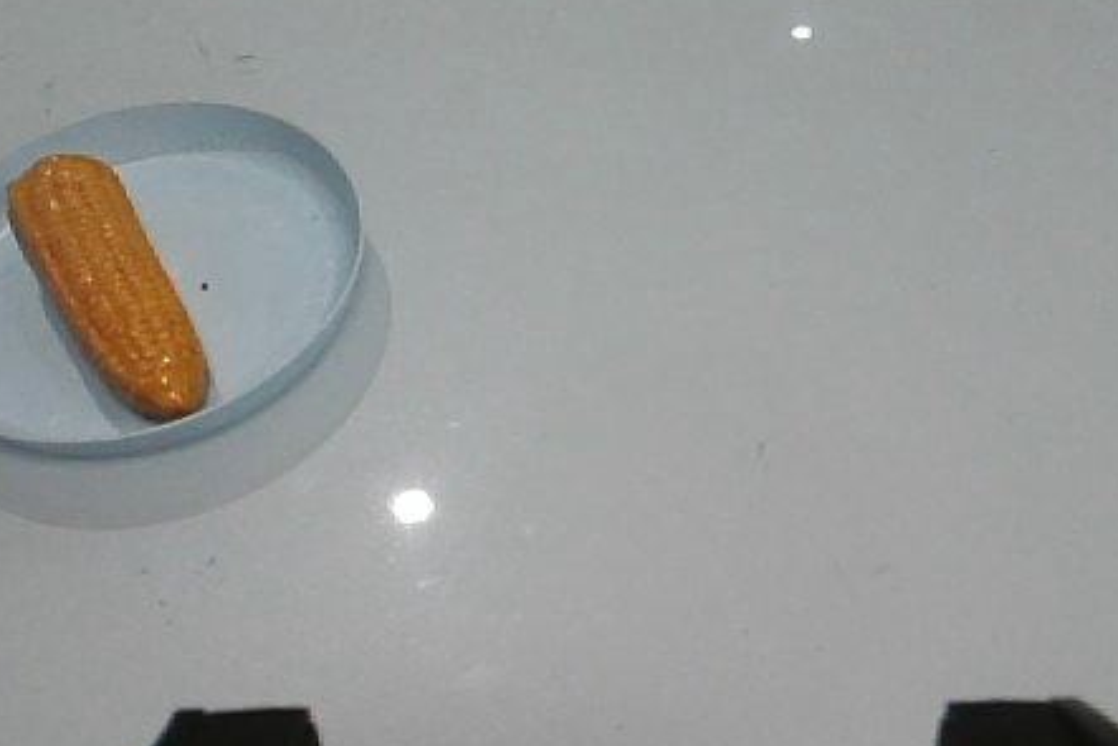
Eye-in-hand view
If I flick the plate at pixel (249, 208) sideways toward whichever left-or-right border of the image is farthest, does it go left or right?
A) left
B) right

B) right

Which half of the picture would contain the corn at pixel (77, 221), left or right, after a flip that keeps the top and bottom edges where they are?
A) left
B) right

B) right

